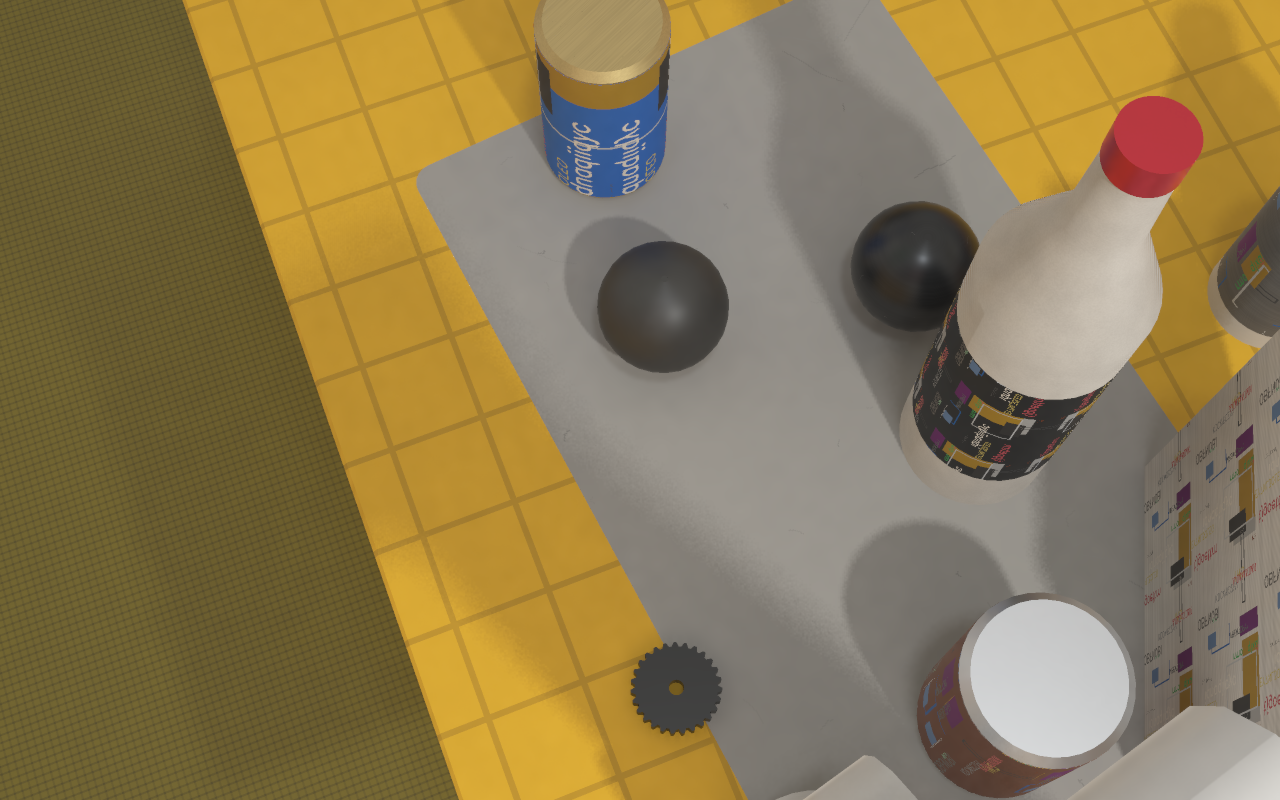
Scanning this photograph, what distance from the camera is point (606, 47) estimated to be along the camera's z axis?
74.9 centimetres

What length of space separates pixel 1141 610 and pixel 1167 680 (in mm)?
55

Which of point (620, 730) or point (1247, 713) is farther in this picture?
point (620, 730)

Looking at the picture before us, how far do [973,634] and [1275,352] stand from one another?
168 mm

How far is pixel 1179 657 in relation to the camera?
718 millimetres

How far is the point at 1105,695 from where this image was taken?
0.654 m

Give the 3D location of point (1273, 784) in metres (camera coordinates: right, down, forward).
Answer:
(0.122, 0.074, 0.304)

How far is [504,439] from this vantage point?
0.808 metres

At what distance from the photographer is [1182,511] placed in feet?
2.416

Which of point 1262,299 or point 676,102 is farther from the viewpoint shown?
point 676,102

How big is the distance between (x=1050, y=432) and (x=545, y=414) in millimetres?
257

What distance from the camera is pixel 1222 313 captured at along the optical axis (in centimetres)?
82.7

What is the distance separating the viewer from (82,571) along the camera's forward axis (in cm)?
175.3

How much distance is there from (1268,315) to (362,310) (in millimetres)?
465

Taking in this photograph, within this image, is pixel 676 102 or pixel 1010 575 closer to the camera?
pixel 1010 575

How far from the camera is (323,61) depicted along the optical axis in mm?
886

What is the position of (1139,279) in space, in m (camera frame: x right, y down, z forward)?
(0.189, -0.046, 0.599)

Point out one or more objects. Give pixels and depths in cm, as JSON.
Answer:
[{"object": "bottle", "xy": [1048, 314], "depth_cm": 60.9}, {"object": "can", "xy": [1026, 696], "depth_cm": 65.3}]
